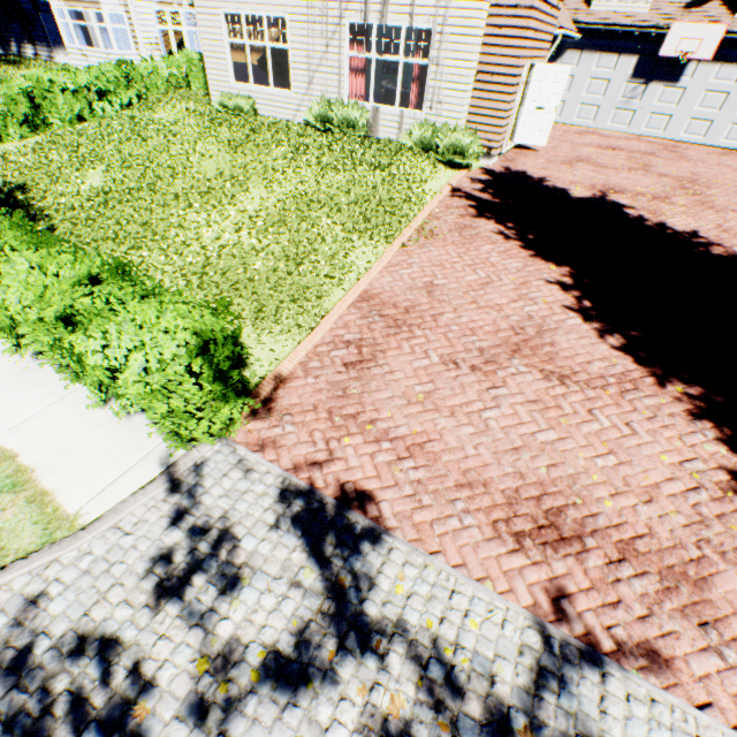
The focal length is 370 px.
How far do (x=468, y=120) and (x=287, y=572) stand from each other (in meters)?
12.9

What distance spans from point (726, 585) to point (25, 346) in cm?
900

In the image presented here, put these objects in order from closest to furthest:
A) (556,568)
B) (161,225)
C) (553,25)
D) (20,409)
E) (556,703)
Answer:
(556,703), (556,568), (20,409), (161,225), (553,25)

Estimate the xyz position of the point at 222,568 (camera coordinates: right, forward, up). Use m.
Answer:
(-1.45, 3.66, -1.98)

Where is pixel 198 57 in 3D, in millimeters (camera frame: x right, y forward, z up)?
(-7591, 16469, 13921)

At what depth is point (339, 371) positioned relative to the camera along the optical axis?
572 cm

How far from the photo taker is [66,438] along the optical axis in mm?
4609

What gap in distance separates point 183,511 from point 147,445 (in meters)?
1.11

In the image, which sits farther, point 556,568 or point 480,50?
point 480,50

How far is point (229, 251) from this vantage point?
7.85 metres

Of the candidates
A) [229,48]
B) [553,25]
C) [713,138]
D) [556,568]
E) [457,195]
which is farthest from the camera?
[713,138]

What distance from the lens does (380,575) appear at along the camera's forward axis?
12.3ft

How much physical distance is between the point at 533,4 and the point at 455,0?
1944 millimetres

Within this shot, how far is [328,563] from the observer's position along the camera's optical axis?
12.4 feet

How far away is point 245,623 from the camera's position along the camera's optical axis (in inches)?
131

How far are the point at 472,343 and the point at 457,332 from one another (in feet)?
1.14

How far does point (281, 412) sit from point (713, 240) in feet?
34.6

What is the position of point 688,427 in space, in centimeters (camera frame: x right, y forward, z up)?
(439, 506, -81)

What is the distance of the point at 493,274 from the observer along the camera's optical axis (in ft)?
24.5

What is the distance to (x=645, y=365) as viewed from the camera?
5.84m

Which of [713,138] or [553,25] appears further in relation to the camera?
[713,138]

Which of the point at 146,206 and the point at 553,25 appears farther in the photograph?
the point at 553,25

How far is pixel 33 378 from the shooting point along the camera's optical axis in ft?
17.4
